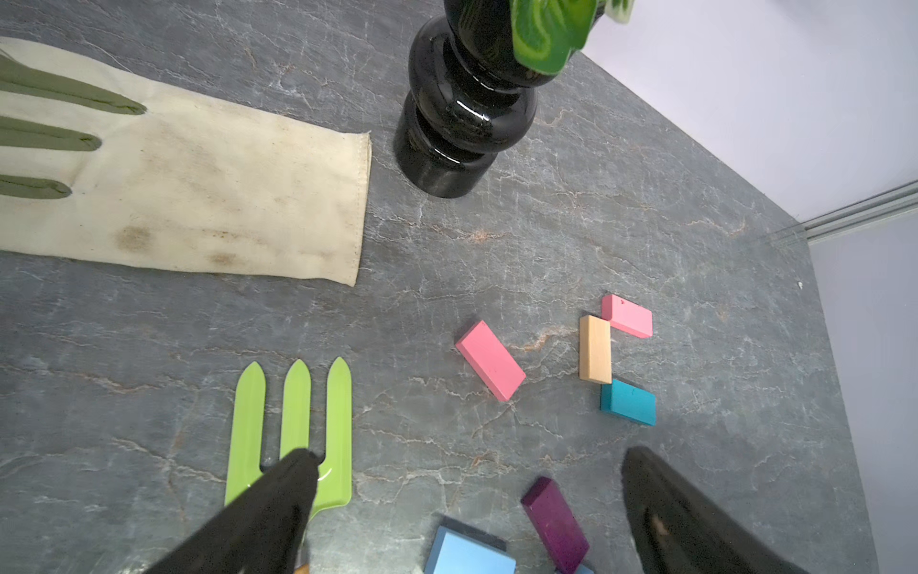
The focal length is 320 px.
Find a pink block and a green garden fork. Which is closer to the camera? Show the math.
Pink block: at (479, 345), depth ≈ 26.8 cm
Green garden fork: at (244, 471), depth ≈ 19.3 cm
Comparison: 19.3 < 26.8
Closer: green garden fork
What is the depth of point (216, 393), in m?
0.201
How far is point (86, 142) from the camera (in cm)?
20.1
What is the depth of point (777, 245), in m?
0.587
